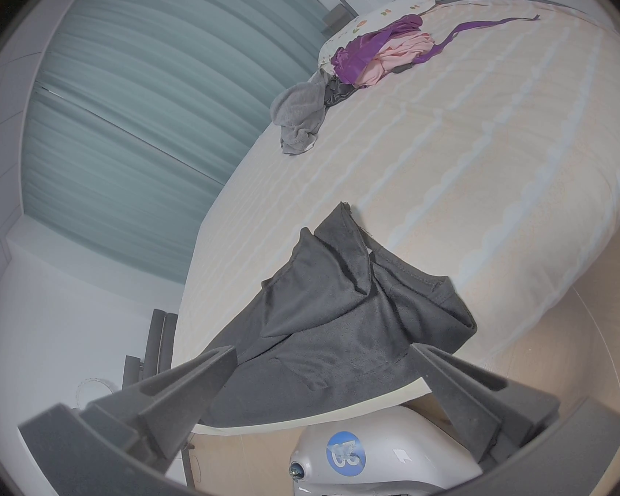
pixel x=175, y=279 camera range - 225.6 cm
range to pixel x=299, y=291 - 24.3 cm
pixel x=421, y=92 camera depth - 23.5 cm
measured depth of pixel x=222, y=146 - 142.3 cm
